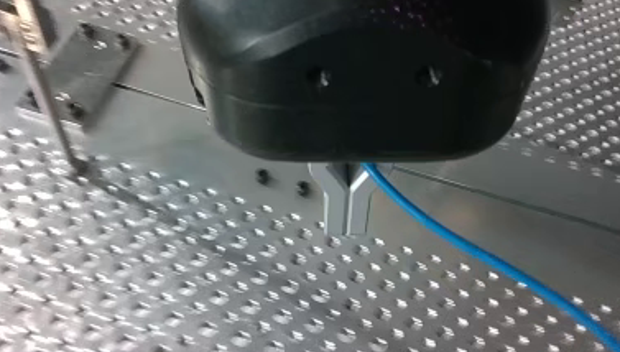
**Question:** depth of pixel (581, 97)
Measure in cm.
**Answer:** 46.7

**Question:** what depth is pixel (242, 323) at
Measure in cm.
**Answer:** 28.6

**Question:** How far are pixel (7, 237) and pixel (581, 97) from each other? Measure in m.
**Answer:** 0.476

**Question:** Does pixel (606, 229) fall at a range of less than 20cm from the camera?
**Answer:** no

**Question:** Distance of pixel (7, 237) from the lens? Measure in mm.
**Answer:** 300

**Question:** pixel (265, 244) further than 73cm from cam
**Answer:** no

